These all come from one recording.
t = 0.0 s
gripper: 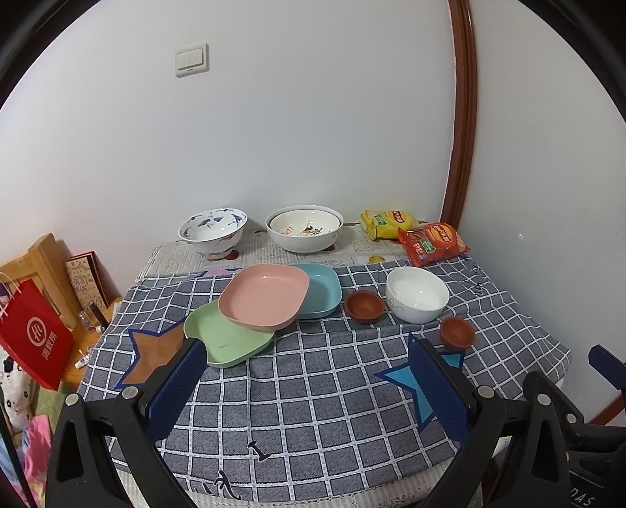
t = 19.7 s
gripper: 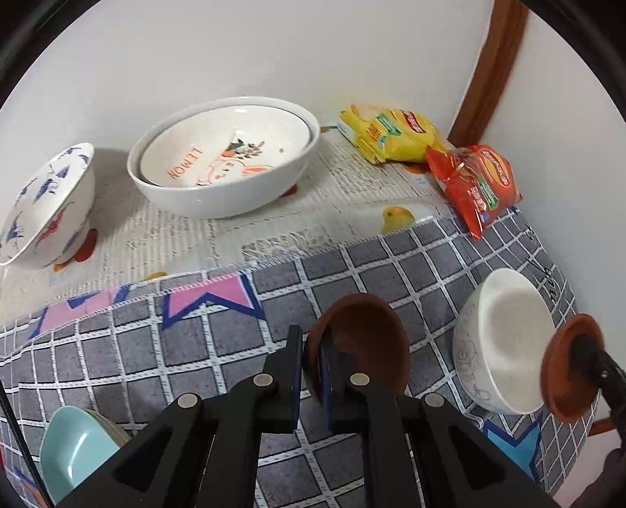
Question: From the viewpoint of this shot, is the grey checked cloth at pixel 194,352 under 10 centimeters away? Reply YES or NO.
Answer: NO.

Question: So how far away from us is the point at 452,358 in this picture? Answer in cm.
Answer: 17.0

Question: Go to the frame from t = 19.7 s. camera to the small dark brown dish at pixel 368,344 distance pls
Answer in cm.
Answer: 13.2

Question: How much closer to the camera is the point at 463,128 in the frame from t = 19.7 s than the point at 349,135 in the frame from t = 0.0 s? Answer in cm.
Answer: 17.8

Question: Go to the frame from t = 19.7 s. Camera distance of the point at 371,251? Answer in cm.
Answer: 21.5

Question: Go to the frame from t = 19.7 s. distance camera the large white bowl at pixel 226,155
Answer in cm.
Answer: 26.6

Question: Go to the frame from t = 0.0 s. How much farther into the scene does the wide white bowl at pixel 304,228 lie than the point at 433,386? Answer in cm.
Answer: 60.1

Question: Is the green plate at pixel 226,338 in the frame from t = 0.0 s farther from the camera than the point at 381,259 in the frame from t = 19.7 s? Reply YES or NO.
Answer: YES.

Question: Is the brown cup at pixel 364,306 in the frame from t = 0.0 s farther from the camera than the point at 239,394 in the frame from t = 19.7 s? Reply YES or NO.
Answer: YES.

